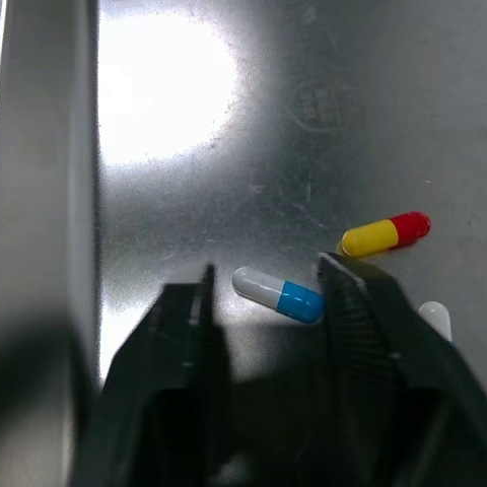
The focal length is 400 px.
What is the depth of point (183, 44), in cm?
13.0
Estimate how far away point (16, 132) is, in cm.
11.5
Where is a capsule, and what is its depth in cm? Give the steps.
Position in the image: (295, 301)
Edges: (232, 276), (321, 312)
Apparent size = sqrt((321 - 232)^2 + (312 - 276)^2) = 96 px
Real size ≈ 2.4 cm
Distance = focal length * real size / apparent size = 400 * 2.4 / 96 = 10.0 cm
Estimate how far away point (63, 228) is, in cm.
10.5
